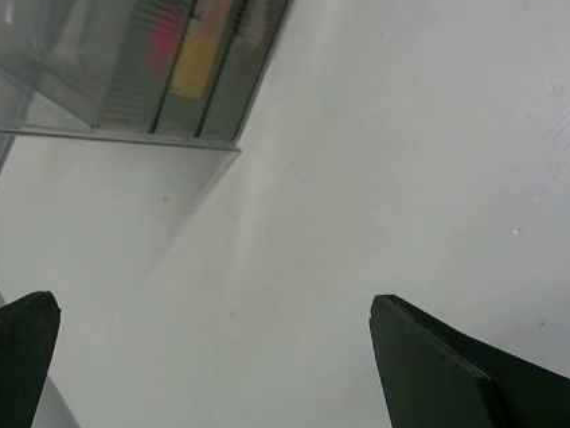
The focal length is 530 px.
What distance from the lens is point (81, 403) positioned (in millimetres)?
595

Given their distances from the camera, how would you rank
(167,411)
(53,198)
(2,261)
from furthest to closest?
(2,261) > (53,198) > (167,411)

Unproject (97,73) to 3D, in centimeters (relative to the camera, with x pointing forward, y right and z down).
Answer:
(31.1, -11.3, -8.5)

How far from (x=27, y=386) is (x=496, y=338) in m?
0.319

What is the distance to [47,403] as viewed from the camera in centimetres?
69.7

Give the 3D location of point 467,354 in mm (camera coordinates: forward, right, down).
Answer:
(98, 33, 26)

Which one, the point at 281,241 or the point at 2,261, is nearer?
the point at 281,241

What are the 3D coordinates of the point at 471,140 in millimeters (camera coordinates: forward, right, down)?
(367, 124, -48)

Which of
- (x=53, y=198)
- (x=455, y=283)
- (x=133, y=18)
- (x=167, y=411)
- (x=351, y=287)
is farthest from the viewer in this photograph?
(x=53, y=198)

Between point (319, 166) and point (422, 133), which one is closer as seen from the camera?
point (422, 133)

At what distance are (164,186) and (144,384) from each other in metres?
0.212

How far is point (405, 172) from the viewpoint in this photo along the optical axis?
39.1 cm

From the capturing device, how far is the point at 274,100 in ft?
1.457

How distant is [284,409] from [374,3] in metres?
0.334

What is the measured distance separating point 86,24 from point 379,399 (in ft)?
1.085

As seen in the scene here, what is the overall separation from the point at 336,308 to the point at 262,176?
12.7cm

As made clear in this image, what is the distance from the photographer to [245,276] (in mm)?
466

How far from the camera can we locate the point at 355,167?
0.410 meters

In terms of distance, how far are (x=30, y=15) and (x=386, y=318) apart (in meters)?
0.363

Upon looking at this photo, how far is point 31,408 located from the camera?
0.409 ft

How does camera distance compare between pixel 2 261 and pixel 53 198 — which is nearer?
pixel 53 198

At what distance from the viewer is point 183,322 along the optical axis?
0.506m

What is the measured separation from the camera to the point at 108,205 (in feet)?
1.818
